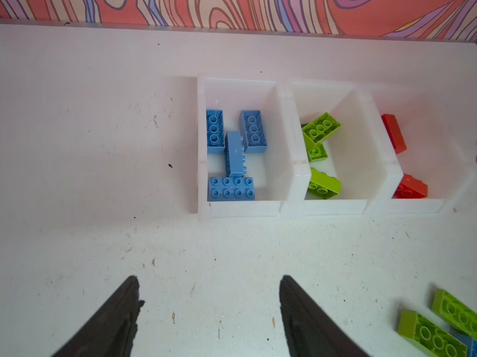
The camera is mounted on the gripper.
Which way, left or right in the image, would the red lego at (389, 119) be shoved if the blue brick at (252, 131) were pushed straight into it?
right
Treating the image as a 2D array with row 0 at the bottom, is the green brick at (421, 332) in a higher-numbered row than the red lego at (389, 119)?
no
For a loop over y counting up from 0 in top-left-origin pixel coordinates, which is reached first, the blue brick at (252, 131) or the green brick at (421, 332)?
the blue brick
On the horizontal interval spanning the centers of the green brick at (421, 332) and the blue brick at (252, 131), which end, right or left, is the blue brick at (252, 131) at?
left
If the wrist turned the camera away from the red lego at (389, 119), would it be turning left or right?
left
